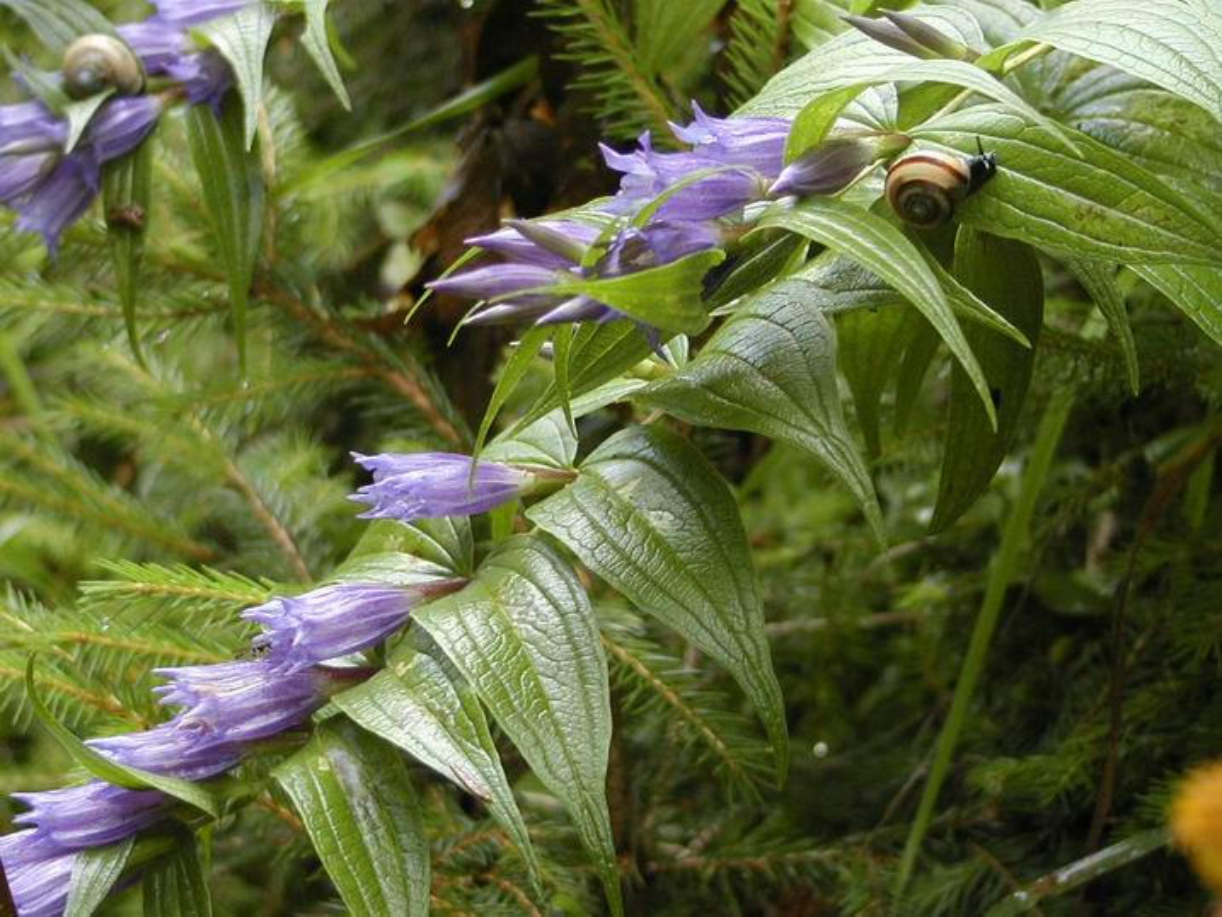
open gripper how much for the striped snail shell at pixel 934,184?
1.3 cm.
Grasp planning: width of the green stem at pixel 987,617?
0.4 cm.
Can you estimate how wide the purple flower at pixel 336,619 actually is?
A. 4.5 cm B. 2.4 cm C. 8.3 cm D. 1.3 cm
D.
